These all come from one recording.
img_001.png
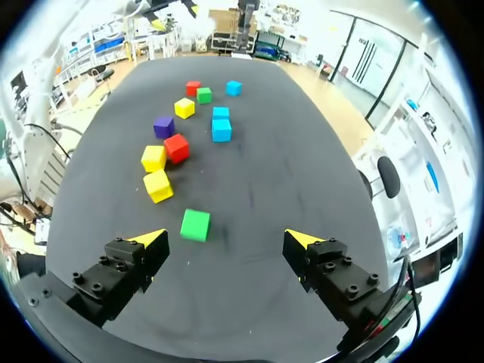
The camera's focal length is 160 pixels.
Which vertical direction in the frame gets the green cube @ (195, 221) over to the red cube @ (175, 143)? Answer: up
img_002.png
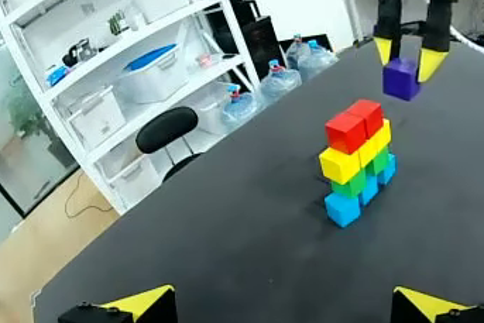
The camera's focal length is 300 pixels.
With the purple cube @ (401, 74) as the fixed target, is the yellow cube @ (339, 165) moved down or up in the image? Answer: up
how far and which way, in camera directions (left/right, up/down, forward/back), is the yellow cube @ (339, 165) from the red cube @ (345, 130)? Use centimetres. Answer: 0.4 cm to the left, 3.5 cm down, 1.3 cm forward
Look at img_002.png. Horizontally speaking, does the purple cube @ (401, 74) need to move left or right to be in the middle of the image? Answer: left
